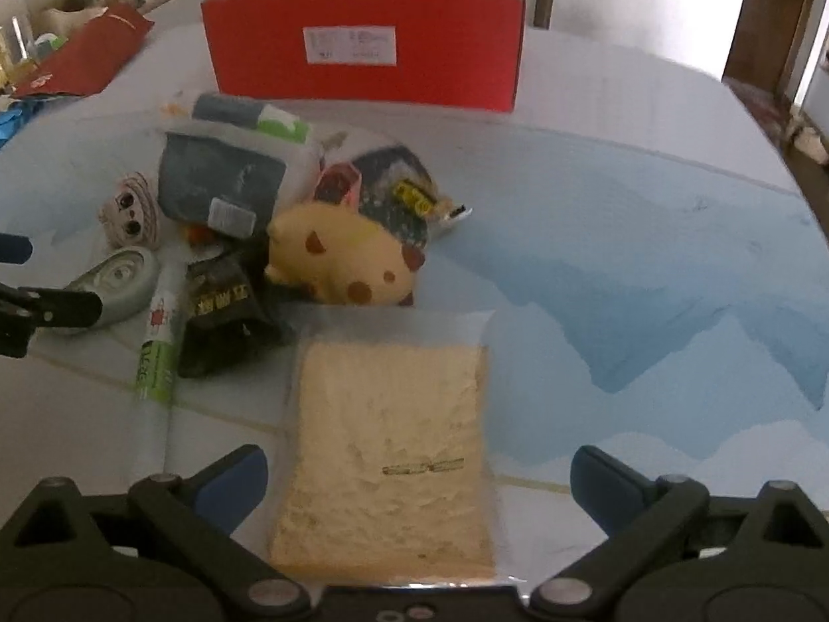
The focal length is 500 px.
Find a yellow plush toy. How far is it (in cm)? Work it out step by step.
Pixel: (326, 251)
Opposite edges: (269, 236), (414, 277)
Size in the image = sqrt((414 - 269)**2 + (277 - 236)**2) = 151 px
True size ~ 7.2 cm
Distance = focal length * true size / size in the image = 500 * 7.2 / 151 = 23.8 cm
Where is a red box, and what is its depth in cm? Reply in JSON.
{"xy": [400, 26], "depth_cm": 33.3}
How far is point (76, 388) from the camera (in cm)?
22.3
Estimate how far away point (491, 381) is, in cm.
22.8
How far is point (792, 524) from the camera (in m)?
0.066
